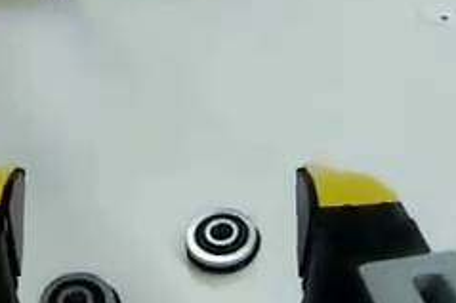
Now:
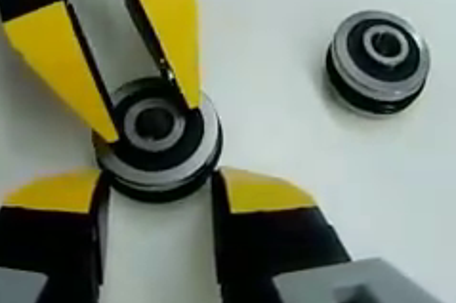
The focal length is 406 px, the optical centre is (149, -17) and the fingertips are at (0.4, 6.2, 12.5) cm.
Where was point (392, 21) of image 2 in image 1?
[228, 214]
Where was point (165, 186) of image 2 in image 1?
out of view
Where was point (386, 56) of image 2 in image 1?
[222, 239]
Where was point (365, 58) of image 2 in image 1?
[207, 244]
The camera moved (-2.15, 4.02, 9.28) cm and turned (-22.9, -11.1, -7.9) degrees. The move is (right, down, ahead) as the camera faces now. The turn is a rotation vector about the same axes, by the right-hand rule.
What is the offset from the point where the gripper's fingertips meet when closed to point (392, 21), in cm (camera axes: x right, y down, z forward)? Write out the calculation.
Same point in image 1: (228, 214)
Lens distortion: too large to triangulate
Estimated depth ~ 14.2 cm
Right of the camera ~ 9.8 cm
Down from the camera ~ 1.6 cm
Offset = (right, down, depth) - fingertips = (9.8, 1.6, 14.2) - (0.4, 6.2, 12.5) = (9.4, -4.6, 1.7) cm
If I closed now, would that point be between the fingertips? no
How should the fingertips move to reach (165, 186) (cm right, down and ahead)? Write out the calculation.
Same point in image 1: out of view, so can't triangulate
Estimated depth ~ 11.1 cm
Right of the camera ~ 0.5 cm
Down from the camera ~ 6.1 cm
Offset = (right, down, depth) - fingertips = (0.5, 6.1, 11.1) - (0.4, 6.2, 12.5) = (0.1, -0.1, -1.4) cm
If I closed now, would that point be between the fingertips? yes
